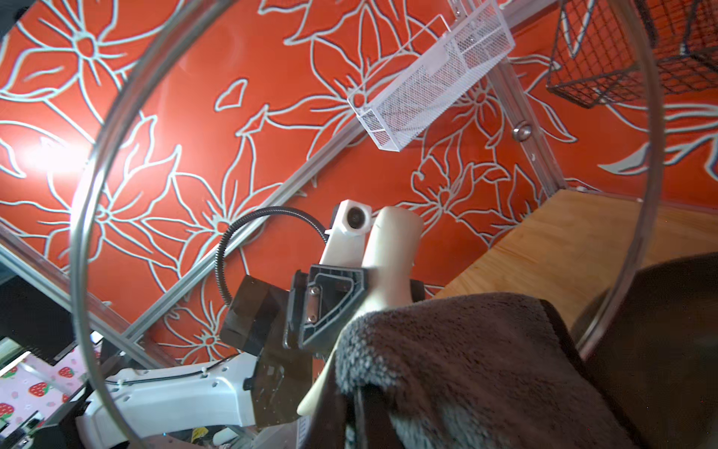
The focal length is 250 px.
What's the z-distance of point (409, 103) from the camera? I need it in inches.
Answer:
About 16.3 in.
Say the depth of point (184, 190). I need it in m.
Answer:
About 0.551 m.
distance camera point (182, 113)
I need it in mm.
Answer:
About 516 mm.
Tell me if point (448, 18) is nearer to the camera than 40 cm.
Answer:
No.
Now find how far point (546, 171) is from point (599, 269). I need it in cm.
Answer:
About 28.7 cm.
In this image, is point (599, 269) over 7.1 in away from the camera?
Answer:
Yes.
